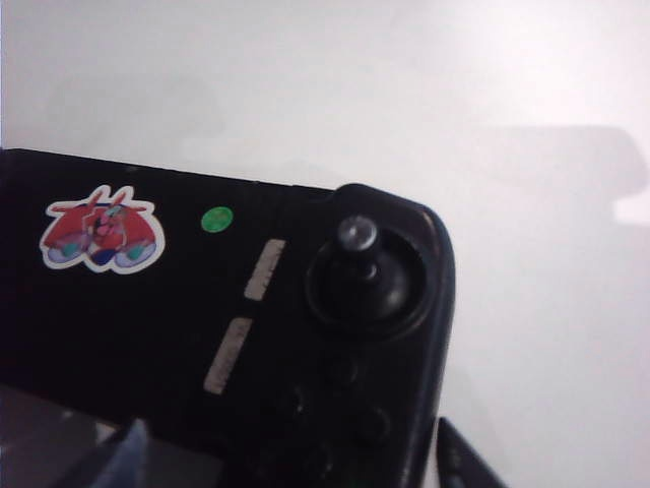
**Report the horizontal and vertical correction that brings the gripper in line with the red cartoon sticker near column 103, row 231. A rough figure will do.**
65 mm left; 7 mm up

**what's the forward distance to the remote control near column 267, row 320 from the fingertips along the approach axis
A rough figure will do.**
28 mm

**How much approach distance remains between the fingertips and the red cartoon sticker near column 103, row 231? A rough figure will do.**
65 mm

**Where do I need to move, side to side and up and down, to be pointing at the remote control near column 267, row 320? A rough figure will do.**
8 mm left; 3 mm up

